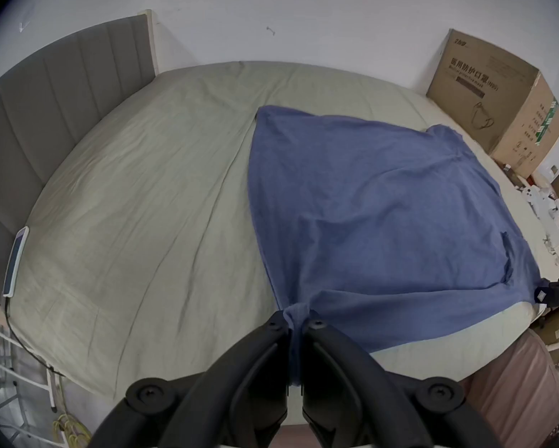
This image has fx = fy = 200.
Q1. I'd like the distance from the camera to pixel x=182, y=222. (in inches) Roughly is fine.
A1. Roughly 9in.

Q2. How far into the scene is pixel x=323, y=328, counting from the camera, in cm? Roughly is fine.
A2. Roughly 8cm.

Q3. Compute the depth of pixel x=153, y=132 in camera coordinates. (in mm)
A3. Roughly 367mm.

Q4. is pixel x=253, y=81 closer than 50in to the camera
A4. Yes.

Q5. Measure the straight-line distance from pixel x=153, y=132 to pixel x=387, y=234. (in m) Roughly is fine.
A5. Roughly 0.49m.

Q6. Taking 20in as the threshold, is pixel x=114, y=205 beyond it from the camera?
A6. No.

